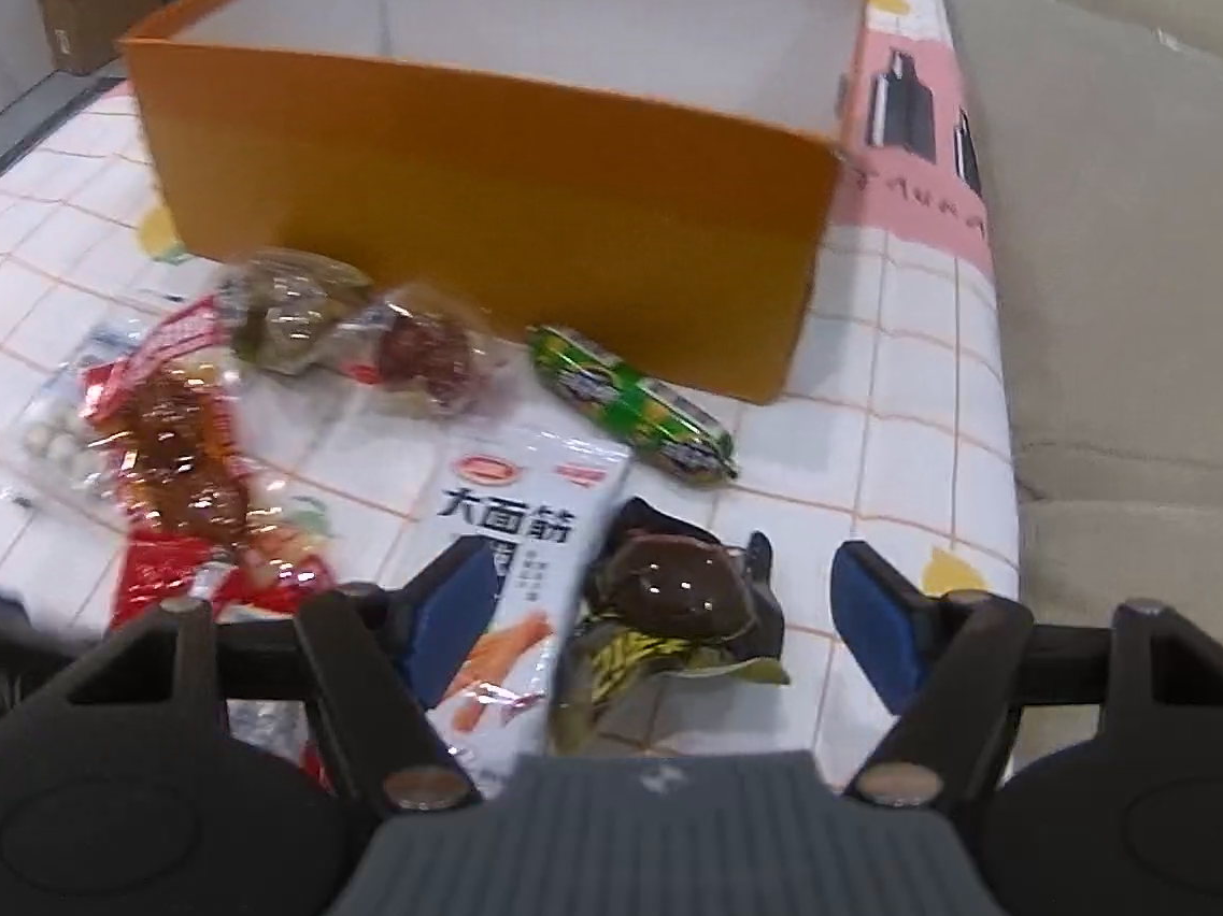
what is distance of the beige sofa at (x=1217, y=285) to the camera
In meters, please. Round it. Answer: 0.41
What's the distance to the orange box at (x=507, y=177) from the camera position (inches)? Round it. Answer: 10
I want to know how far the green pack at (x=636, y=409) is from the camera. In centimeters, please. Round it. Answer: 27
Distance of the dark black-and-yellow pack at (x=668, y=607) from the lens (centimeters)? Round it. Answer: 21
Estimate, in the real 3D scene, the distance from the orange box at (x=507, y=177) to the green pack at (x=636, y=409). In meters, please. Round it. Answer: 0.09
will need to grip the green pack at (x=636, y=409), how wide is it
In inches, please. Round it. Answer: 1
